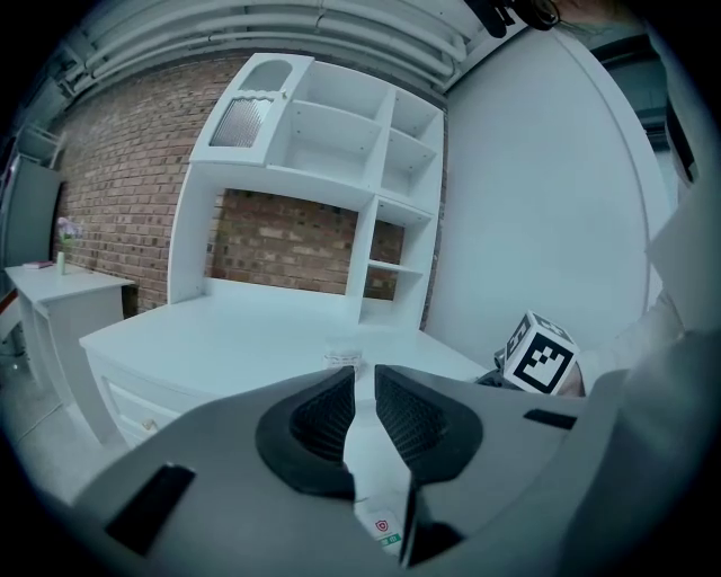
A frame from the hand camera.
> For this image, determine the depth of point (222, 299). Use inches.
The depth is 24.1 inches.
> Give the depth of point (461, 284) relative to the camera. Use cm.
Roughly 89.0 centimetres from the viewpoint.
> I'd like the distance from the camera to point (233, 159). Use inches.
Around 15.8 inches.
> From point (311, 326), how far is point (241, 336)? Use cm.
Close to 22.3 centimetres.
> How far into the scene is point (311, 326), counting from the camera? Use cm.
54.8 centimetres or so.
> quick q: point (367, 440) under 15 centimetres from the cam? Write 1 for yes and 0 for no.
0
